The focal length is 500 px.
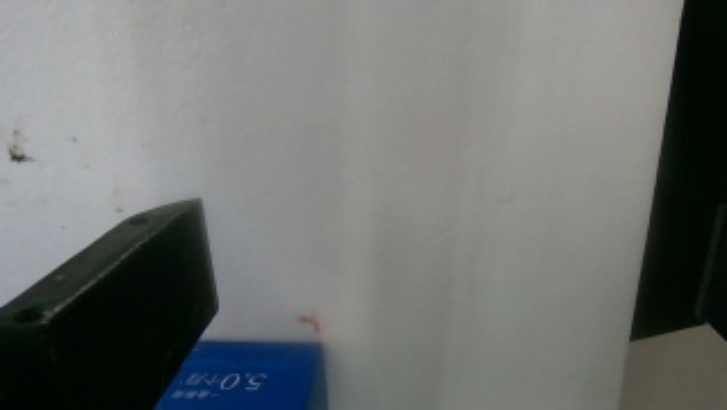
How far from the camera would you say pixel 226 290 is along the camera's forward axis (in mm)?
223

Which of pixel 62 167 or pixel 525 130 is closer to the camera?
pixel 525 130

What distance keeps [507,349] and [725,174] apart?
0.208 m

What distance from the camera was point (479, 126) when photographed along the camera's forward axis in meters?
0.190

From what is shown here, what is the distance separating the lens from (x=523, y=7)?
174mm

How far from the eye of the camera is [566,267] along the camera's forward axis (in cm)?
20.7

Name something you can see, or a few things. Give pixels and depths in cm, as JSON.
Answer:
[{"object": "blue box", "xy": [254, 406], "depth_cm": 19.0}]

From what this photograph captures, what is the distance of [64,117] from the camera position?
20.2 centimetres

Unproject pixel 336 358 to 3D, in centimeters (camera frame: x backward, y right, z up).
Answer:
(-23.1, -1.2, -7.1)

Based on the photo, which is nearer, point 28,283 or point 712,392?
point 28,283

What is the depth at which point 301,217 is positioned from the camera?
209mm

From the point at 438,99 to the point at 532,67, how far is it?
3.7cm

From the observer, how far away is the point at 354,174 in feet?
0.658

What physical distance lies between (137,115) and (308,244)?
0.084 metres

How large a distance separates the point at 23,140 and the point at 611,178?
9.27 inches

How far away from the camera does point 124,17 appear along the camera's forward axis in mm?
187

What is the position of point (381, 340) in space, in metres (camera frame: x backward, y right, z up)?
(-0.226, 0.009, -0.062)

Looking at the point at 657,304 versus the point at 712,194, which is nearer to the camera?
the point at 712,194
